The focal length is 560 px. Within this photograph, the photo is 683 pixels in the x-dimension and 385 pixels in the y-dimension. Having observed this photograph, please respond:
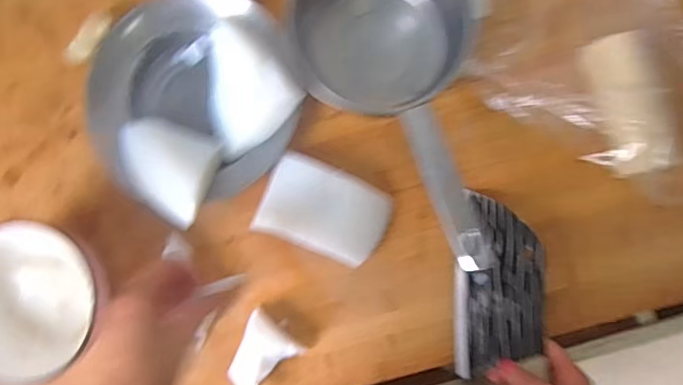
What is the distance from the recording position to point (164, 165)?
0.535 m

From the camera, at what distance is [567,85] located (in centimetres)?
54.2

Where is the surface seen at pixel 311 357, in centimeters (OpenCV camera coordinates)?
(-3.0, 15.9, 53.8)

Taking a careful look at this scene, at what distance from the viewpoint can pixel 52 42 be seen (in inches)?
23.12

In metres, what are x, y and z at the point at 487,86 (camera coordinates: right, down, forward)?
(0.139, -0.100, 0.548)

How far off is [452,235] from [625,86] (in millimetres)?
207

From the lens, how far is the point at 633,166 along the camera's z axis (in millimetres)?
492

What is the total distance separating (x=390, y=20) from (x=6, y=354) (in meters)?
0.484

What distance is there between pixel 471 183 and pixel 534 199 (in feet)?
0.199

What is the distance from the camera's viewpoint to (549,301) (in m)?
0.540

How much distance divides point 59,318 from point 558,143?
20.04 inches

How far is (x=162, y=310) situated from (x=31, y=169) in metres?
0.288

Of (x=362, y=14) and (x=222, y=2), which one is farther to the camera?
(x=362, y=14)

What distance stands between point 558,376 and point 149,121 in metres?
0.441

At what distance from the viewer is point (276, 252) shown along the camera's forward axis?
0.558 metres

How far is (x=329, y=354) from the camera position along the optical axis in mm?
538

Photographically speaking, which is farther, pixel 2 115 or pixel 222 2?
pixel 2 115

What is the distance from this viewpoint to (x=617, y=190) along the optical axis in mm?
519

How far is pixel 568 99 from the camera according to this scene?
1.665 ft

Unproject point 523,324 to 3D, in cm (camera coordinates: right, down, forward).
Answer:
(15.9, 11.6, 49.7)
